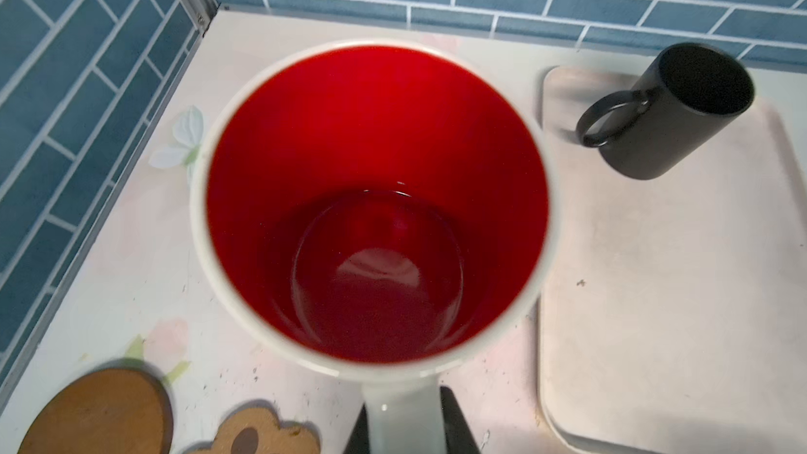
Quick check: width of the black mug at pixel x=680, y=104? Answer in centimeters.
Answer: approx. 7.8cm
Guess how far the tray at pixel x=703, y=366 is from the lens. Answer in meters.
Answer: approx. 0.281m
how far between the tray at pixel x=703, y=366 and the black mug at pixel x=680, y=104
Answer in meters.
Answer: approx. 0.210m
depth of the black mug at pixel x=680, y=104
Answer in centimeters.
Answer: approx. 27.0cm
